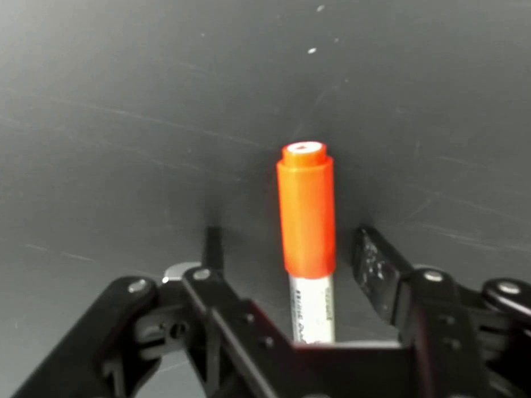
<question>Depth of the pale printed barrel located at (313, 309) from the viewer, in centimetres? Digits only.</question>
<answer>16.4</answer>
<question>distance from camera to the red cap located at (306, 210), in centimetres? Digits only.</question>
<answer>14.7</answer>
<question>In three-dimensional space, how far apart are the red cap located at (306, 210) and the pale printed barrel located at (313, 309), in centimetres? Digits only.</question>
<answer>4.3</answer>
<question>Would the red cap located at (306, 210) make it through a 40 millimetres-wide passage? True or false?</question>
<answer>True.</answer>
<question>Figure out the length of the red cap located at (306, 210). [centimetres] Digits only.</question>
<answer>5.1</answer>
